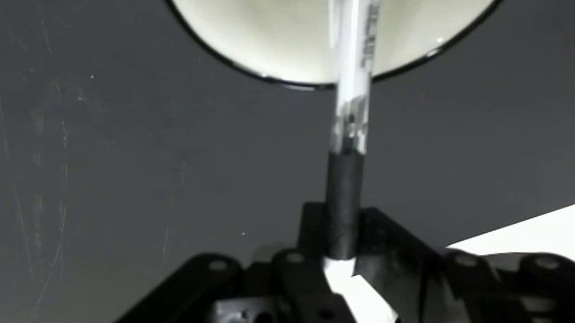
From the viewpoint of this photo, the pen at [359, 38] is 5.6 inches away.
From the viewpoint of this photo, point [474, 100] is 12.2 inches away.
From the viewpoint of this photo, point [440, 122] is 12.7 inches away.
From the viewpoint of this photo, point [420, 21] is 5.8 inches away.
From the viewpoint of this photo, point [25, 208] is 14.3 inches away.
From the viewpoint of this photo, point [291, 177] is 14.0 inches away.
